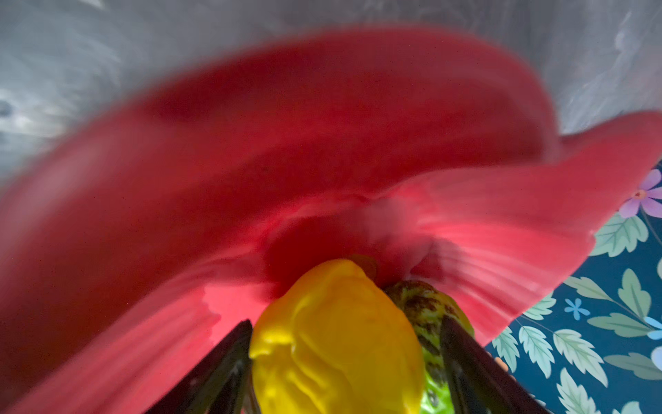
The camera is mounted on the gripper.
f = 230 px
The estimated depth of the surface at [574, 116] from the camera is 13.6 centimetres.
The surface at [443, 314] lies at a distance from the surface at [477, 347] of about 3.2 centimetres.
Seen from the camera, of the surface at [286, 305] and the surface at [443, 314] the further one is the surface at [443, 314].
